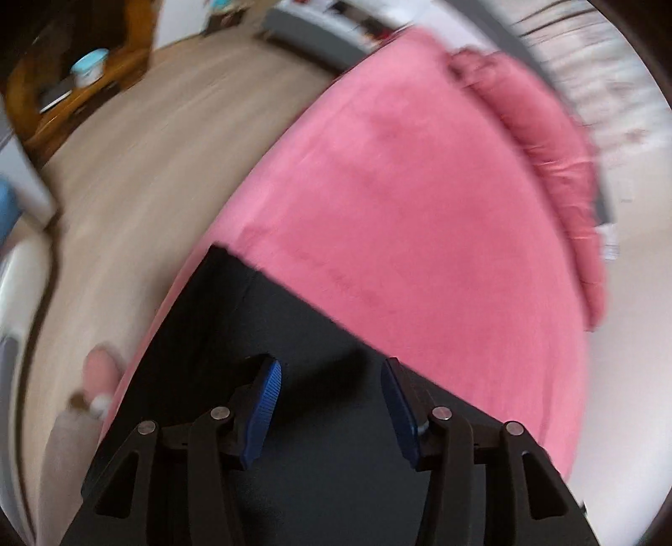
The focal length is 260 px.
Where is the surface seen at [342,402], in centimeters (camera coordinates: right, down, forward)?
(0.7, 6.3, 14.0)

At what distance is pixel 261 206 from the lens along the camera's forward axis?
0.500ft

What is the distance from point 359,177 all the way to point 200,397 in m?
0.19

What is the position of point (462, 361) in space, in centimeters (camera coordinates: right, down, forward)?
(11.1, 5.8, 19.3)

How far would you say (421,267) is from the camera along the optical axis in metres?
0.19

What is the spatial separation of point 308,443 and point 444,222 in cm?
21.5

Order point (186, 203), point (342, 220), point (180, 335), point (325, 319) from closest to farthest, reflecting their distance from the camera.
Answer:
point (180, 335) → point (325, 319) → point (342, 220) → point (186, 203)

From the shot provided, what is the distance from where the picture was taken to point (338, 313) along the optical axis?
0.509 ft

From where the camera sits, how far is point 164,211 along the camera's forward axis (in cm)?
53.3

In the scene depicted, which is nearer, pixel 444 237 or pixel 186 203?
pixel 444 237

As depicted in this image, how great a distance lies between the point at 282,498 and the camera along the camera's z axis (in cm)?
11.2

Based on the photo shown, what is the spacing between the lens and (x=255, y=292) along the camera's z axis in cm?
13.5

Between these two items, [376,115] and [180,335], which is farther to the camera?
[376,115]

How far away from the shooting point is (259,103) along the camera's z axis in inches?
29.02

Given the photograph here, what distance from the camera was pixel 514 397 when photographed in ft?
0.74

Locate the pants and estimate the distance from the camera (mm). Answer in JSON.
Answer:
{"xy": [252, 335], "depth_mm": 128}

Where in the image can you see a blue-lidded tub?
(88, 71)

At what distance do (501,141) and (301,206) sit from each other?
2.082ft

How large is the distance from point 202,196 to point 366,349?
0.64 m
